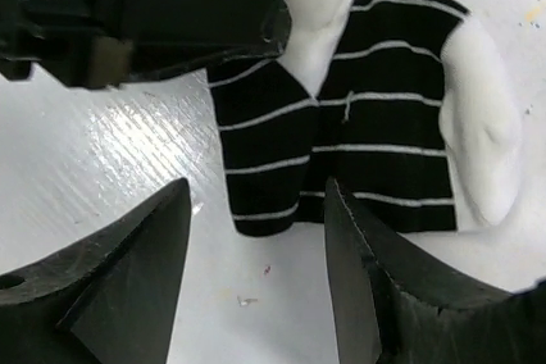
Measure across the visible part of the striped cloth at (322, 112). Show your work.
Actual size ≈ 7.9 cm
Edges: (216, 115), (438, 109)
Size in the image = √((438 − 216)² + (115 − 109)²) = 222 px
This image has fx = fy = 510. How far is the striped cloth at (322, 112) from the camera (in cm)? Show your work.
Depth = focal length × actual size / size in the image = 510 × 7.9 / 222 = 18.1 cm
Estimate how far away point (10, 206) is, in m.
0.200
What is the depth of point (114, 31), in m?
0.087
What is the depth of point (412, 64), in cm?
17.8
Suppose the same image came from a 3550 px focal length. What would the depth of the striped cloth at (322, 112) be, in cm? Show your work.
Depth = focal length × actual size / size in the image = 3550 × 7.9 / 222 = 126.3 cm
